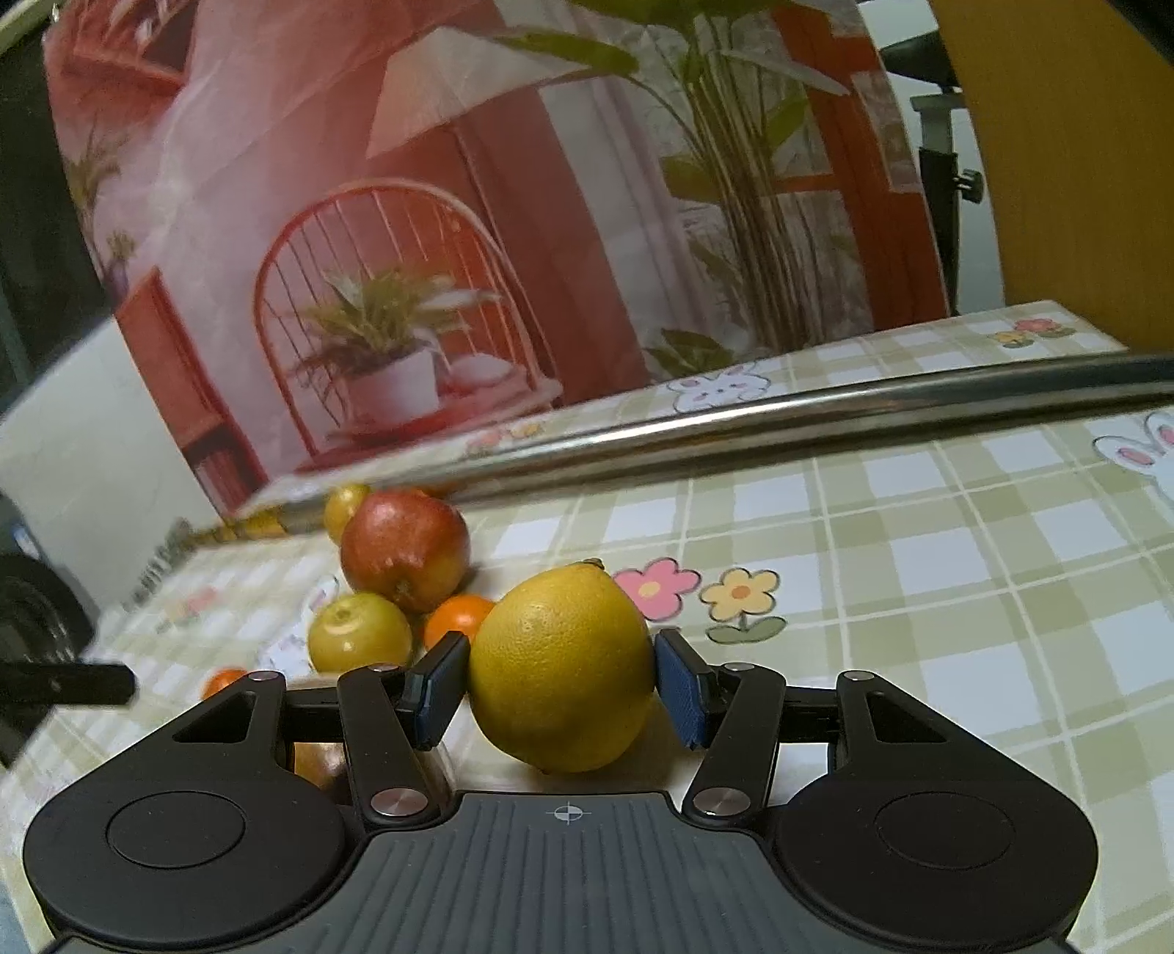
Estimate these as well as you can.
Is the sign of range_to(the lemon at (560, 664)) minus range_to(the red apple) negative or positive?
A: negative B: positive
A
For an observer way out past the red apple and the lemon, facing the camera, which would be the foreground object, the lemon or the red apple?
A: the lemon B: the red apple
B
